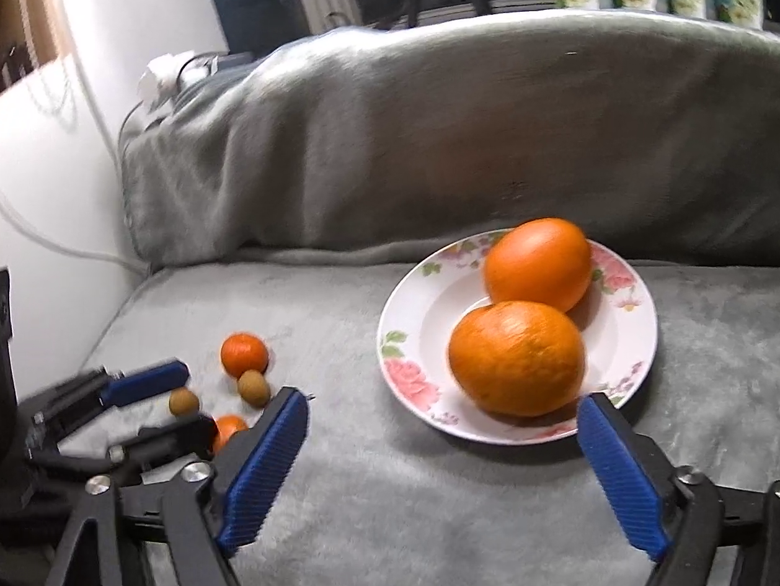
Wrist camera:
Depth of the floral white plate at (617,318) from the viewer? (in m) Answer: The floral white plate at (617,318) sits about 0.230 meters away.
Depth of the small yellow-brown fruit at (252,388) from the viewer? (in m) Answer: The small yellow-brown fruit at (252,388) sits about 0.251 meters away.
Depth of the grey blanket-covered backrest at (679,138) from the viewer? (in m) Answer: The grey blanket-covered backrest at (679,138) sits about 0.212 meters away.
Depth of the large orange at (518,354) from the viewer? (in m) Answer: The large orange at (518,354) sits about 0.165 meters away.
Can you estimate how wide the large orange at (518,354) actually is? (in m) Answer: 0.067 meters wide.
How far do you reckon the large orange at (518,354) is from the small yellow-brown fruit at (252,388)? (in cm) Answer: Estimated: 19.7 centimeters.
